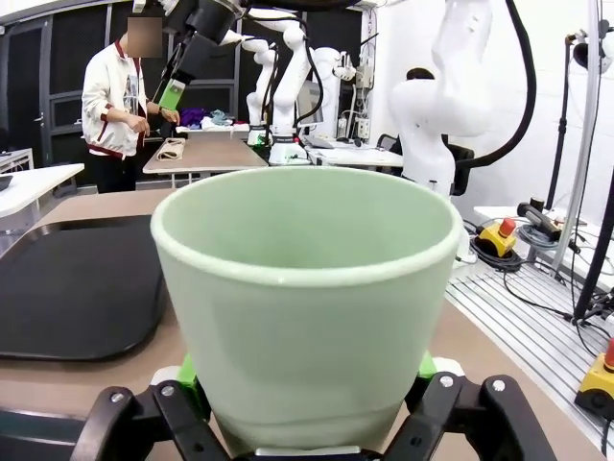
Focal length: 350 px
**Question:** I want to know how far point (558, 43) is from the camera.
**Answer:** 1912 mm.

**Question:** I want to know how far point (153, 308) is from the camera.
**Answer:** 311 mm.

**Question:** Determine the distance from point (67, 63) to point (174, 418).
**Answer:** 5290 mm.

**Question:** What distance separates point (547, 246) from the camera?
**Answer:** 776 mm.

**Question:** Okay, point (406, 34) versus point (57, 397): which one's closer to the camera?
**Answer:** Point (57, 397).

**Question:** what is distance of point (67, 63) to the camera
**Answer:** 3516 mm.

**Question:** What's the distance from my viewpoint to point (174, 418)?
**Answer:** 83 mm.

